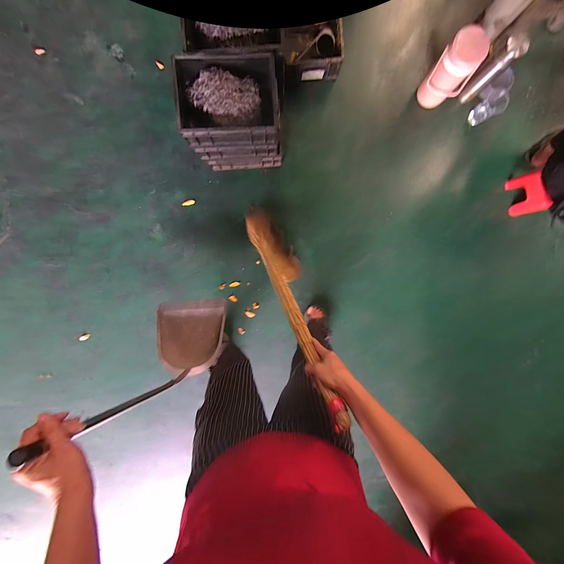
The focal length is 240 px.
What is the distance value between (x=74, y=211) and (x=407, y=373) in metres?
1.991

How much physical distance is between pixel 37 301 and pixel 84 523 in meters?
1.333

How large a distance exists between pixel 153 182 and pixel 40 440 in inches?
44.60

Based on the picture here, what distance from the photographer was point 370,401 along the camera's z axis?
382 mm

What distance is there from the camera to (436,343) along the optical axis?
1374 mm

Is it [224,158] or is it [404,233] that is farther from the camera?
[404,233]

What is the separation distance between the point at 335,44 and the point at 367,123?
14.11 inches

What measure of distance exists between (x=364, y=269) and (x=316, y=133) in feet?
2.193

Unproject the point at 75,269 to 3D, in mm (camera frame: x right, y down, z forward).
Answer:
(-1040, -63, 1194)

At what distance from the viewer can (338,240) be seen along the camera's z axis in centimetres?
115.2

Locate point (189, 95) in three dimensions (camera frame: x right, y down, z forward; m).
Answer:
(-0.336, -0.681, 0.866)

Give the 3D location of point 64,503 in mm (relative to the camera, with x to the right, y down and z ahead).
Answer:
(-273, 277, 297)

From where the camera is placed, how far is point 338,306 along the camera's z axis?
46.61 inches

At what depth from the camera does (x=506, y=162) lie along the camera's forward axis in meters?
1.126

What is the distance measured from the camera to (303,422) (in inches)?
23.90

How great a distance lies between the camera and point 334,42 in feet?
3.449

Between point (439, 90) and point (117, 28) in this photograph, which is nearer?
point (439, 90)

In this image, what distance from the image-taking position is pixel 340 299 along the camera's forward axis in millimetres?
1181

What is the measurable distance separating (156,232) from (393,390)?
61.26 inches

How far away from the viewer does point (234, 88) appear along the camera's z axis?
0.819m

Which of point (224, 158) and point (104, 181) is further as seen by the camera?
point (104, 181)
